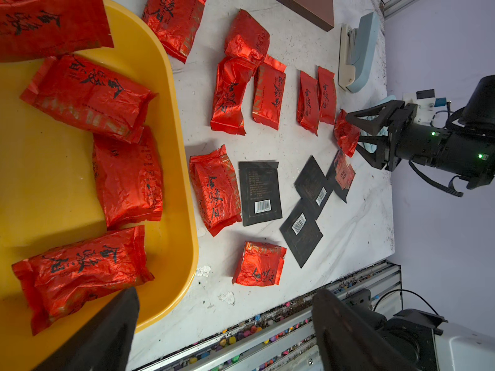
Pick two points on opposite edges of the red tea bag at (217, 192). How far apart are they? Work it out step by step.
True size ~ 8.9 cm
Endpoints: (207, 154), (226, 226)
Size in pixels = sqrt((226 - 207)**2 + (226 - 154)**2) = 74 px
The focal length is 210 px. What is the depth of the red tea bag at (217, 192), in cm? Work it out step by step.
Depth = focal length * true size / size in pixels = 210 * 8.9 / 74 = 25.3 cm
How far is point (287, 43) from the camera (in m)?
0.380
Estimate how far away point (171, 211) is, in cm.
21.9
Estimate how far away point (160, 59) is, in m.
0.185
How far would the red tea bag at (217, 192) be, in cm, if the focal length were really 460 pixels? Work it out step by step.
Depth = focal length * true size / size in pixels = 460 * 8.9 / 74 = 55.3 cm
